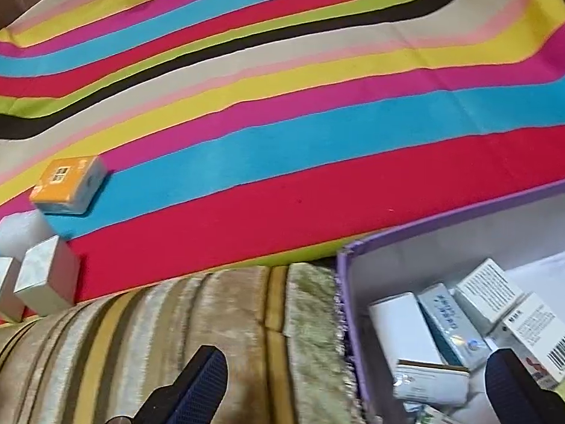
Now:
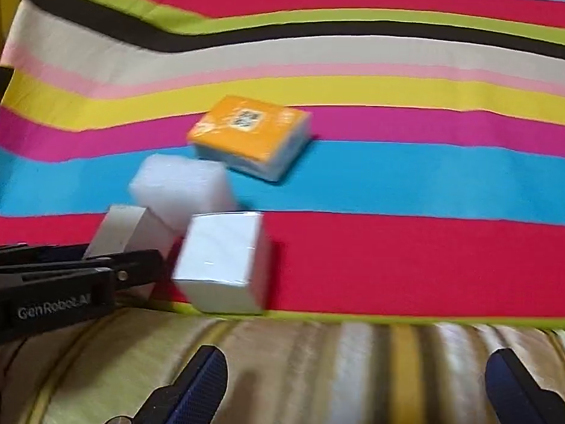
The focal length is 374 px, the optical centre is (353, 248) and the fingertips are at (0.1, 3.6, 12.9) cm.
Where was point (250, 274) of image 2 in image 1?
[50, 278]
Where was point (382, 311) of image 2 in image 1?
[140, 283]
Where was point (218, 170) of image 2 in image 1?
[35, 215]
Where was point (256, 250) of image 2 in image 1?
[54, 262]
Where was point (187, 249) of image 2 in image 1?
[19, 276]
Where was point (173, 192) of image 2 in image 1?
[11, 238]
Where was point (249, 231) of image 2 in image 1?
[51, 250]
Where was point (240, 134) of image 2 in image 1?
[55, 186]
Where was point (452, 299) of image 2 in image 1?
[188, 260]
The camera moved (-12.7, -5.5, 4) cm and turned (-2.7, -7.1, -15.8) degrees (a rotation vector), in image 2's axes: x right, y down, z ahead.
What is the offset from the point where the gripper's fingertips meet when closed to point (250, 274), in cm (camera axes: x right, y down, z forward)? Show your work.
Match in image 1: (50, 278)
Lens distortion: too large to triangulate
Depth ≈ 17.3 cm
Right of the camera = (x - centre x) × depth / focal length = (250 - 353) × 17.3 / 374 = -4.8 cm
Down from the camera = (y - centre y) × depth / focal length = (274 - 248) × 17.3 / 374 = 1.2 cm
Offset = (right, down, depth) - fingertips = (-4.8, 1.2, 17.3) - (0.1, 3.6, 12.9) = (-4.9, -2.4, 4.4) cm
Between the fingers? no
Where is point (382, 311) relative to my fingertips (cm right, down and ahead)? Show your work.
Match in image 1: (140, 283)
Lens distortion: too large to triangulate
Depth ≈ 19.3 cm
Right of the camera = (x - centre x) × depth / focal length = (382 - 353) × 19.3 / 374 = 1.5 cm
Down from the camera = (y - centre y) × depth / focal length = (311 - 248) × 19.3 / 374 = 3.3 cm
Offset = (right, down, depth) - fingertips = (1.5, 3.3, 19.3) - (0.1, 3.6, 12.9) = (1.4, -0.3, 6.4) cm
Between the fingers? no
